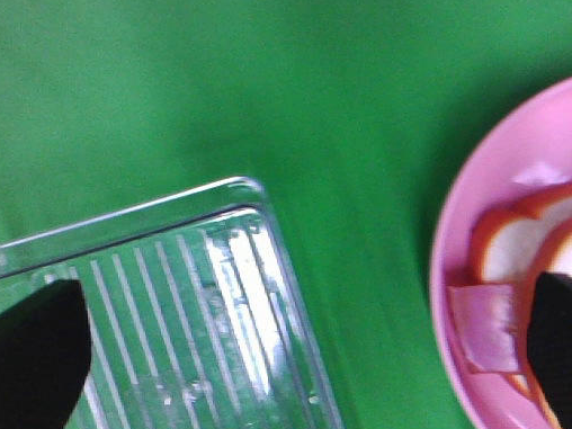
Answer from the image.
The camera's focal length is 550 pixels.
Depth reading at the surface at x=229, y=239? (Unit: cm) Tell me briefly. Approximately 28.0 cm.
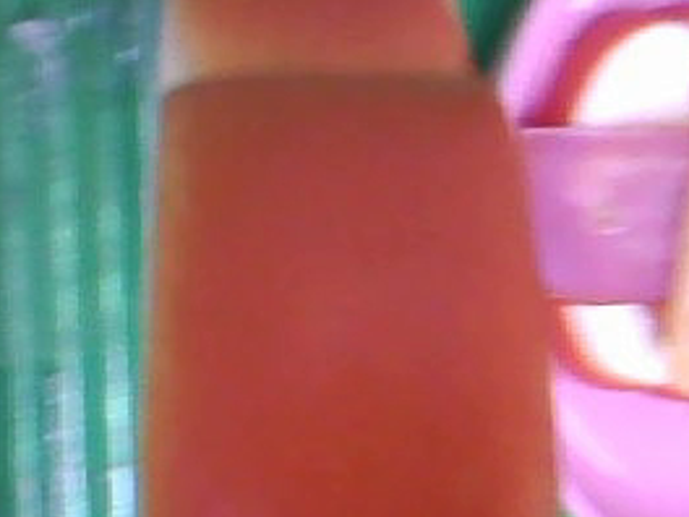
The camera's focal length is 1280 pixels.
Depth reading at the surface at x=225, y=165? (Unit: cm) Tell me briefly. Approximately 6.5 cm.
